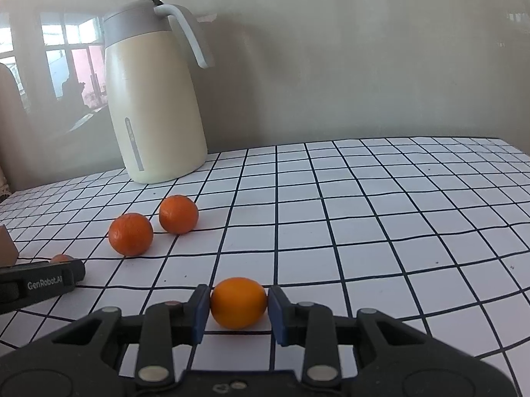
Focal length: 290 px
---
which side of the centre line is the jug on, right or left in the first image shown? left
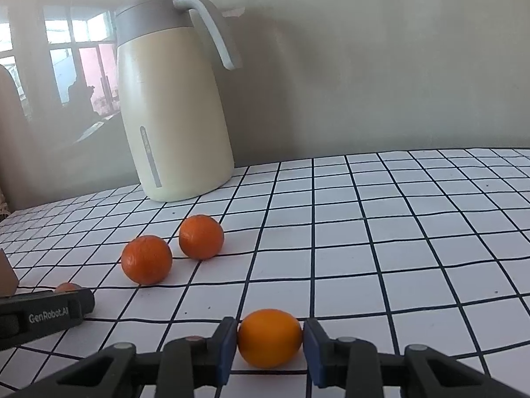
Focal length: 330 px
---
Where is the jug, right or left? left
